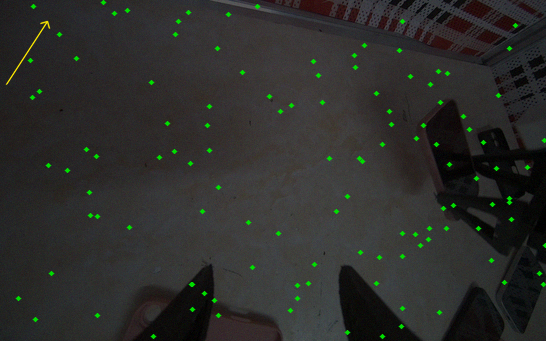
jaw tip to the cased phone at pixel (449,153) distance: 27.8 cm.
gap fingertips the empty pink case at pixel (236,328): 15.9 cm.
